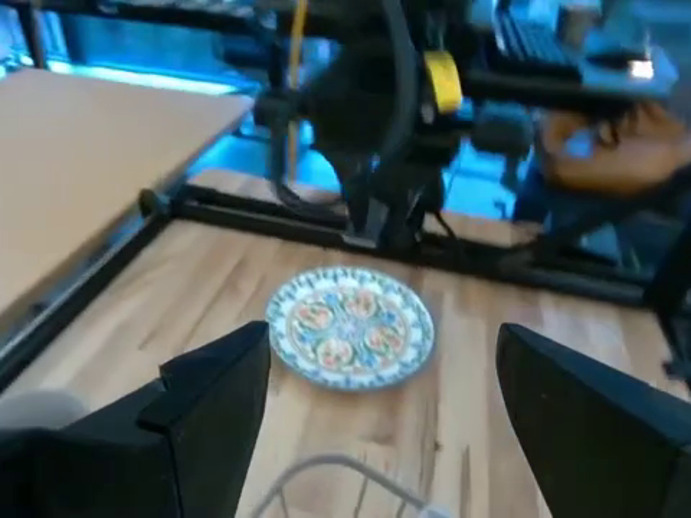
From where the picture was taken, pixel (560,324) is about sixty-two centimetres away.
Of pixel (619,324) and pixel (421,406), the more remote from the camera is pixel (619,324).
Measured from the camera, the closer of pixel (180,383) and pixel (125,252) is pixel (180,383).
Comparing how far pixel (75,166) and pixel (416,317) are from the camera, the farther is pixel (75,166).
The range from the camera to the patterned plate located at (351,330) is fifty-eight centimetres.
